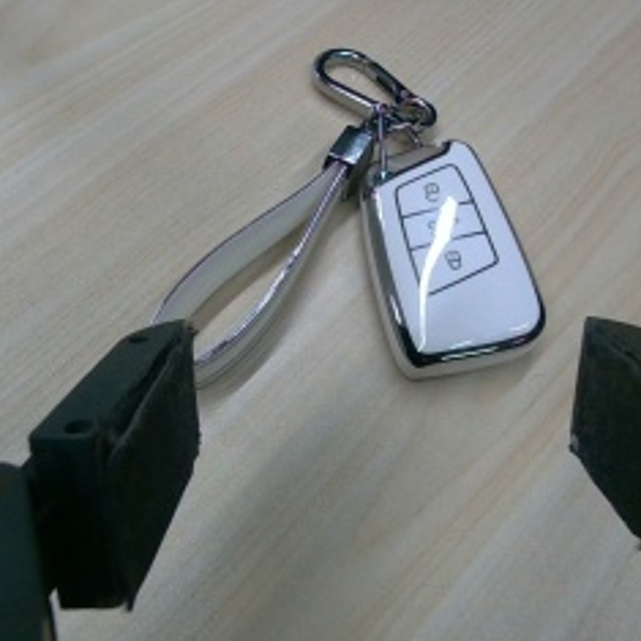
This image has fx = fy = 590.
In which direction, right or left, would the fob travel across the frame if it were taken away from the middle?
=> right
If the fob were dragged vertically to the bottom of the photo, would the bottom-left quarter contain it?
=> no
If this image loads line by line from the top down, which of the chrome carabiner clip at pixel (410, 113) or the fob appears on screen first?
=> the chrome carabiner clip
